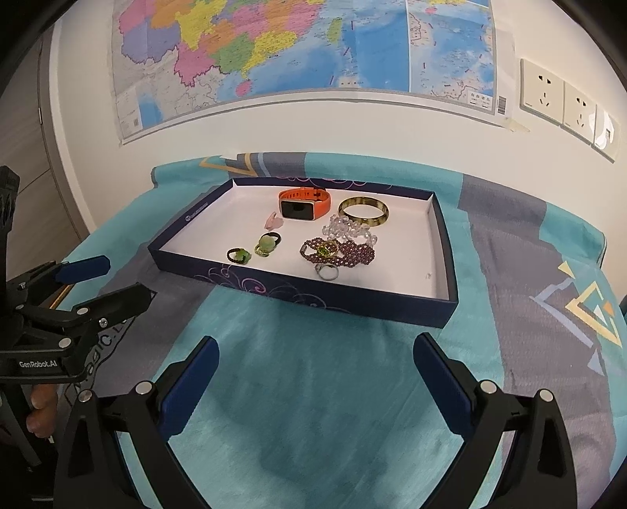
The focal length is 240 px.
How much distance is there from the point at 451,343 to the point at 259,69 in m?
0.462

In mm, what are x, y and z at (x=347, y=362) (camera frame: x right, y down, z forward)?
(21, 62, 152)

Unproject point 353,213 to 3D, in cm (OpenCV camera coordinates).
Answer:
(4.8, -7.1, 29.0)

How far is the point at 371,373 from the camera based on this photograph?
14.5 cm

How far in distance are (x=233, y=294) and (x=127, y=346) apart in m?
0.118

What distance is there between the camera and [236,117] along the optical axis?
366 mm

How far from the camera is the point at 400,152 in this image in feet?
1.060

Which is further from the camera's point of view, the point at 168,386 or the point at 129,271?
the point at 129,271

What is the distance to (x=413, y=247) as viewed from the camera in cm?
23.7

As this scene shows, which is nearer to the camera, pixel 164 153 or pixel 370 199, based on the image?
pixel 370 199

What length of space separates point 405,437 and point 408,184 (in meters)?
0.333

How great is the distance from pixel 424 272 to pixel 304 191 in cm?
19.3

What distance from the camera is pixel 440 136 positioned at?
28.3 centimetres

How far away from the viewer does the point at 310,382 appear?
0.470 feet

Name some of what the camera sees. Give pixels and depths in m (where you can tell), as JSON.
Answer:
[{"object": "teal blanket", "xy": [314, 392], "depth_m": 0.138}, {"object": "purple bead bracelet", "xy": [353, 253]}, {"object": "bangle", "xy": [363, 212]}]

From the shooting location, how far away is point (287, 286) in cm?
18.0

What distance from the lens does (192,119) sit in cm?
38.9

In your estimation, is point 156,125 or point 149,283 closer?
point 149,283
